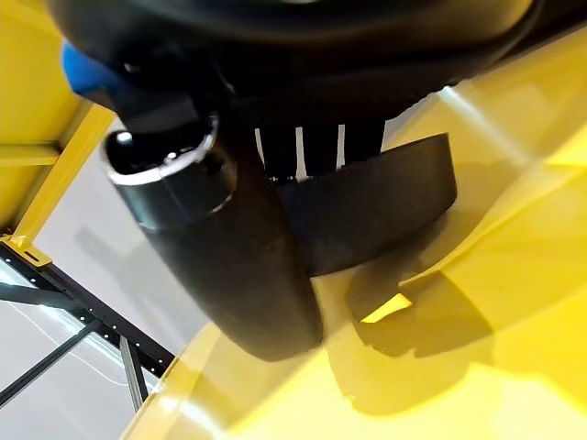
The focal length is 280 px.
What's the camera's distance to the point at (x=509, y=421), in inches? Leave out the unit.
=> 2.7
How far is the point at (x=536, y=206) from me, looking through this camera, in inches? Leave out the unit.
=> 4.2
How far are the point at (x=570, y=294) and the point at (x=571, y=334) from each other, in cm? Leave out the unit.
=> 1.3
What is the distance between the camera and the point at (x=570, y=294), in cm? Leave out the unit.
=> 7.7
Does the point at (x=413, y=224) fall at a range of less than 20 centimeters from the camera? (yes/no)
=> yes
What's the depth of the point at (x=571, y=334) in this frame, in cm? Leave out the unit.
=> 7.1
